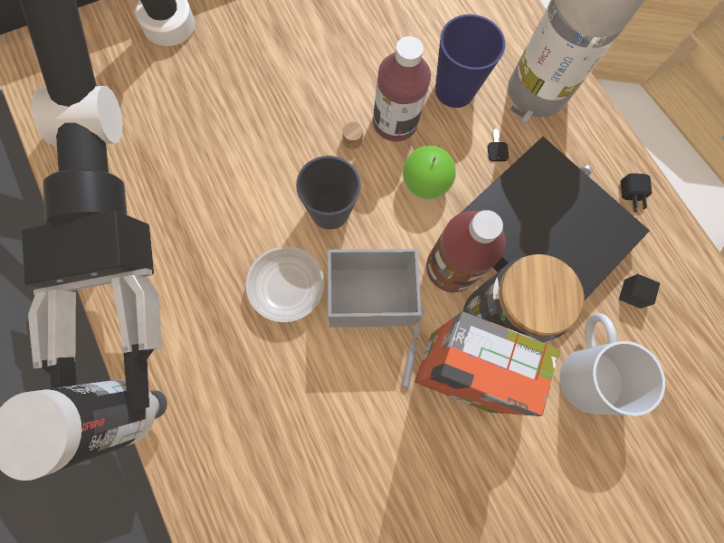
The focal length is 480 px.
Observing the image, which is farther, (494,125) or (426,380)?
(494,125)

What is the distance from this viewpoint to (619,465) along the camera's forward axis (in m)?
0.564

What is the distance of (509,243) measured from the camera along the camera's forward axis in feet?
1.916

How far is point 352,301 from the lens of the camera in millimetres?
597

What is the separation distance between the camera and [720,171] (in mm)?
1698

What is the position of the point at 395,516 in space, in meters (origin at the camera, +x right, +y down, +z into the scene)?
(0.037, 0.274, 0.539)

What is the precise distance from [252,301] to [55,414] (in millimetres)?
249

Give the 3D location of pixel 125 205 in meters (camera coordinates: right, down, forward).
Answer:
(-0.234, -0.065, 0.476)

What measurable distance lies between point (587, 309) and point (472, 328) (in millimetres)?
254

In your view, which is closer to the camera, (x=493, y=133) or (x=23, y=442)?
(x=23, y=442)

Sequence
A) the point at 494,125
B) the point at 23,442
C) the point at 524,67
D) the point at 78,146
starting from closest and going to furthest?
the point at 23,442 < the point at 78,146 < the point at 524,67 < the point at 494,125

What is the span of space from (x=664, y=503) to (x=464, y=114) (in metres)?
0.544

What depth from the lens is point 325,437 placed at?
0.557m

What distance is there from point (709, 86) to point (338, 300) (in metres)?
1.888

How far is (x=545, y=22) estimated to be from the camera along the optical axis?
565 mm

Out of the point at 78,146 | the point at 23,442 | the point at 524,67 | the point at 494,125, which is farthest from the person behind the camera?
the point at 494,125

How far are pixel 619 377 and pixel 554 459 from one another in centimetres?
12.9

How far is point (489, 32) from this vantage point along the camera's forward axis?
2.008 feet

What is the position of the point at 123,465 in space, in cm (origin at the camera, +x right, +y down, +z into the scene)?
(-29.4, 23.9, 59.3)

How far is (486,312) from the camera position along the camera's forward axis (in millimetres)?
502

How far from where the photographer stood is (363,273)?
607 millimetres

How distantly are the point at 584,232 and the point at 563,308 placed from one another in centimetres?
18.0

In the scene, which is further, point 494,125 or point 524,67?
point 494,125
